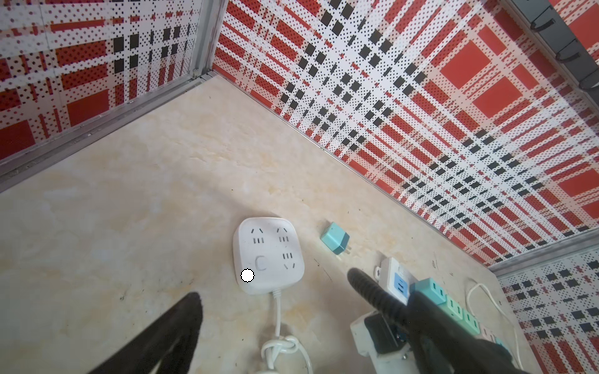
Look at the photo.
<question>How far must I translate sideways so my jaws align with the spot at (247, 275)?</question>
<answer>2.8 in to the left</answer>
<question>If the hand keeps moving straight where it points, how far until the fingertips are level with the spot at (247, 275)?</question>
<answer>5.2 in</answer>
